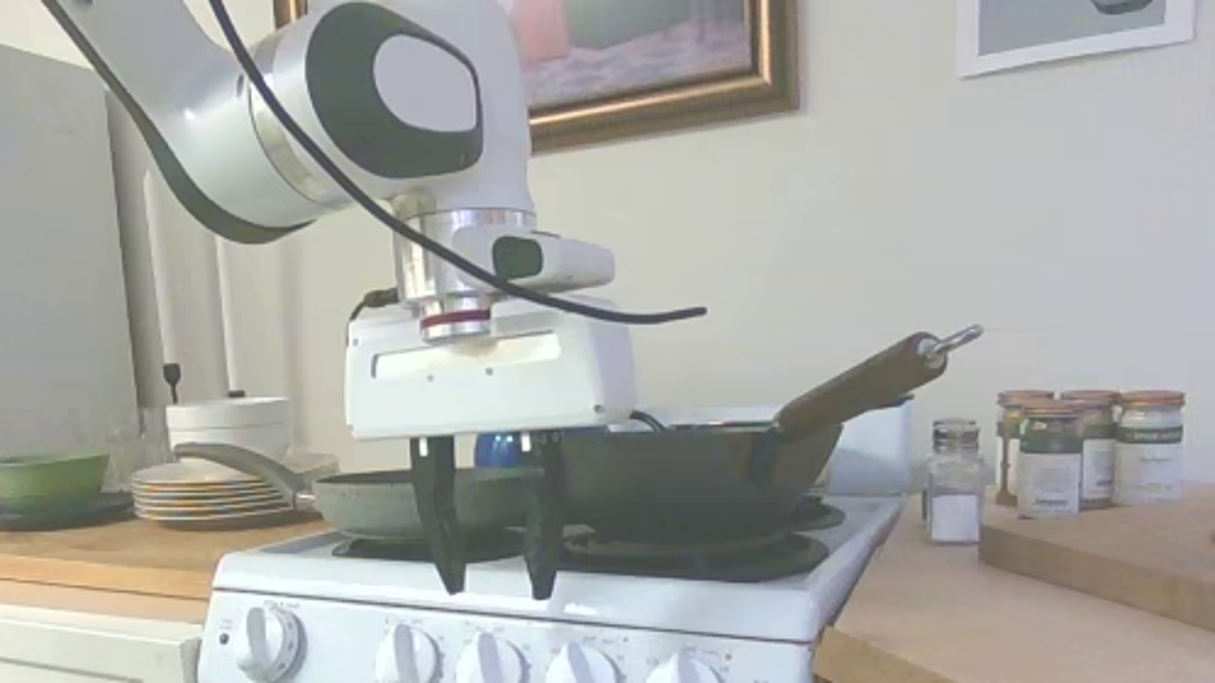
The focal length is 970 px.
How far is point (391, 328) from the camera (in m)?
0.602
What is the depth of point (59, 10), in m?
0.488
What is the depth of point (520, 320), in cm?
54.3
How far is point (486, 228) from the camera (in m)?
0.541
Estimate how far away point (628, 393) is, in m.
0.532
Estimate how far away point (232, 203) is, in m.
0.534
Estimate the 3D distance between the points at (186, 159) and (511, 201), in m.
0.179
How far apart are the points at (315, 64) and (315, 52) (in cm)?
0.6
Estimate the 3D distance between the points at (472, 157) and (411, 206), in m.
0.049
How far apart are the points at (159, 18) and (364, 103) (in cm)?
14.1
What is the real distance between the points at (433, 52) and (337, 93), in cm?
6.1
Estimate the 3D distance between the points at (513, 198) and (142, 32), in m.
0.211
